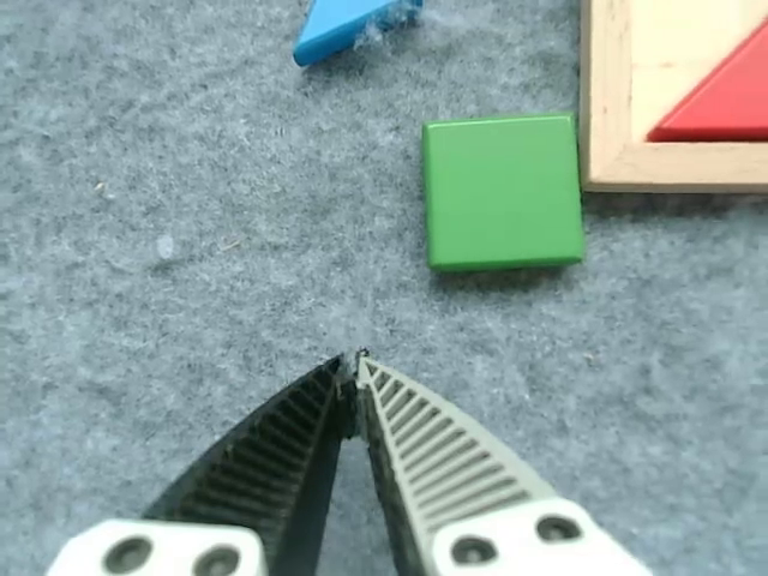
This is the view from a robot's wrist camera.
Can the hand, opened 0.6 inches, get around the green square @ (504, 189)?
No
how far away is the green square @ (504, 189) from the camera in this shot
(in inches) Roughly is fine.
5 inches
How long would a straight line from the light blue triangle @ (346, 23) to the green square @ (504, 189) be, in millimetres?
55 millimetres
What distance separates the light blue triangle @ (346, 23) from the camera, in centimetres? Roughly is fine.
13 centimetres
